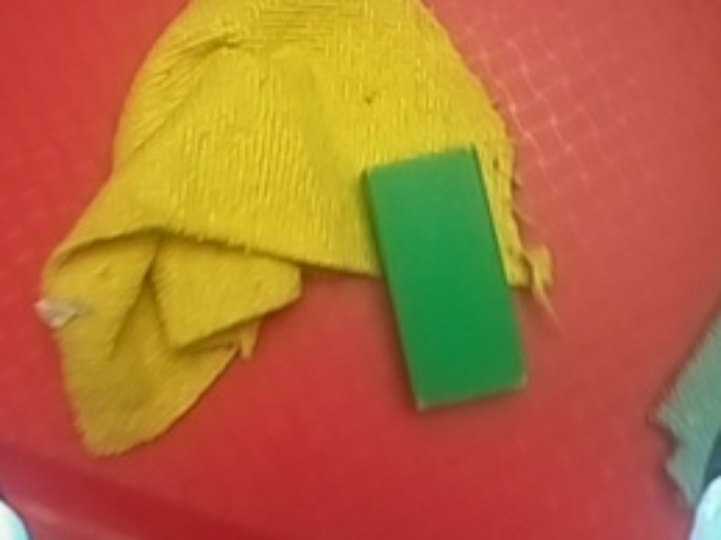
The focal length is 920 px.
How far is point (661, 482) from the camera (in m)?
0.234
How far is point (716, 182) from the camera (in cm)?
24.4
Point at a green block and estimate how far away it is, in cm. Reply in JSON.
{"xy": [444, 274], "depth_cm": 22.7}
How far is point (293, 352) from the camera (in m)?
0.239
